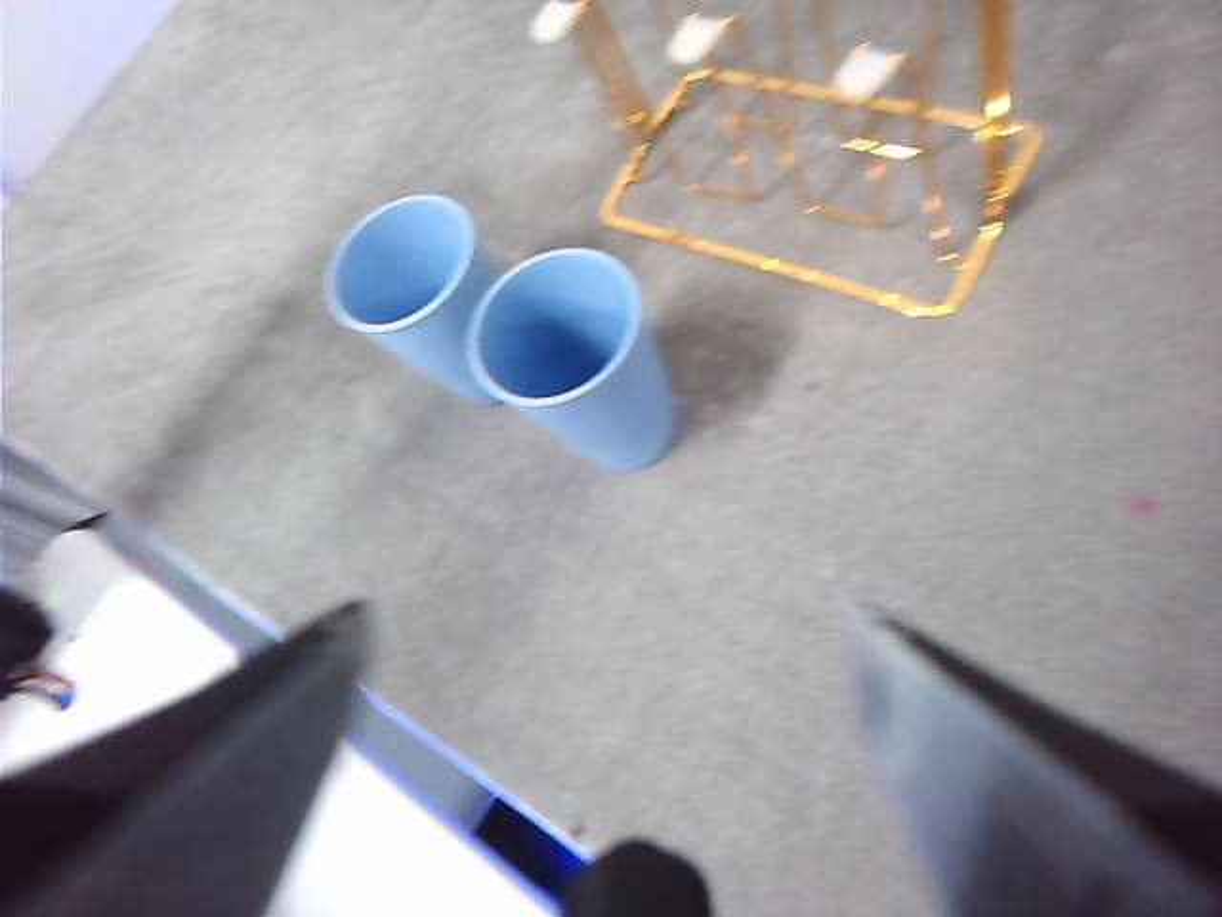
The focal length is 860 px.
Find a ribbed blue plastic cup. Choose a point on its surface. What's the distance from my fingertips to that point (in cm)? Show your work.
Where the fingertips would meet: pixel (625, 622), depth ~ 13.4 cm
Ribbed blue plastic cup: pixel (562, 344), depth ~ 45.2 cm
Ahead = object depth - fingertip depth = 45.2 - 13.4 = 31.8 cm
Right of the fingertips ~ -3.3 cm
Down from the fingertips ~ -8.4 cm
Distance = sqrt(ahead**2 + right**2 + down**2) = sqrt(31.8**2 + (-3.3)**2 + (-8.4)**2) = 33.1 cm
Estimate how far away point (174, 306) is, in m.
0.65
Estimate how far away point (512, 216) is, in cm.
57.5
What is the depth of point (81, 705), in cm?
52.9
